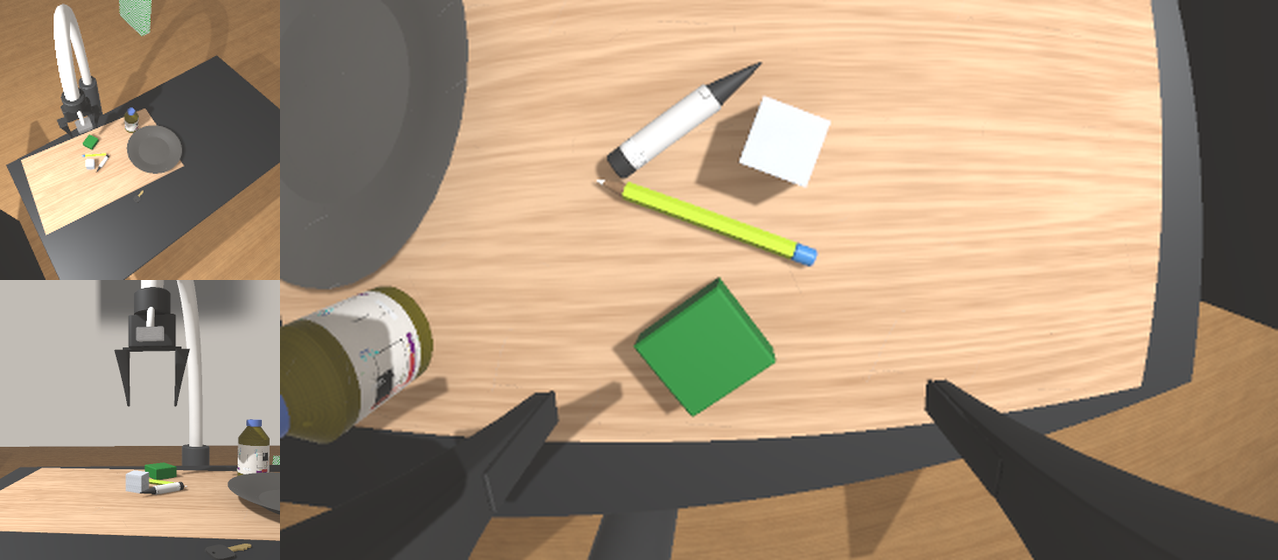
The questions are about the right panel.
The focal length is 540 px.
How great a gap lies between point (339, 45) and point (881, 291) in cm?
35.2

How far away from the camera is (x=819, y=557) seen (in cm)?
103.7

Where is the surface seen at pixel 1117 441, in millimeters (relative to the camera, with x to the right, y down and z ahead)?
(794, 378, 1050)

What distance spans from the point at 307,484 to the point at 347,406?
0.224 metres

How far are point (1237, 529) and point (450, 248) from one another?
325 millimetres

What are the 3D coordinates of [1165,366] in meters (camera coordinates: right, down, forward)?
(0.279, 0.064, 0.317)

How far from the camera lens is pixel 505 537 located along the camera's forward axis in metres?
0.978

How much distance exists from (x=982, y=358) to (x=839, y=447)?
0.098 metres

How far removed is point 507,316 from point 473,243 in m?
0.046

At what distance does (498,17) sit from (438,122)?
0.066m

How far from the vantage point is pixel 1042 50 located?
10.34 inches

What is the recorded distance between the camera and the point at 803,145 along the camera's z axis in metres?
0.233

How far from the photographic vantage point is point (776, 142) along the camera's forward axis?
232 millimetres

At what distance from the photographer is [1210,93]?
1.333ft

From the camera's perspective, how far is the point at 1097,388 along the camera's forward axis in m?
0.313

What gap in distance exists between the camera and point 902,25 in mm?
255

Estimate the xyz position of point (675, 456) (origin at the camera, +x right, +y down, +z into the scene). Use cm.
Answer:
(-5.9, 10.3, 29.7)

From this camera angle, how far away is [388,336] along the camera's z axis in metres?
0.227
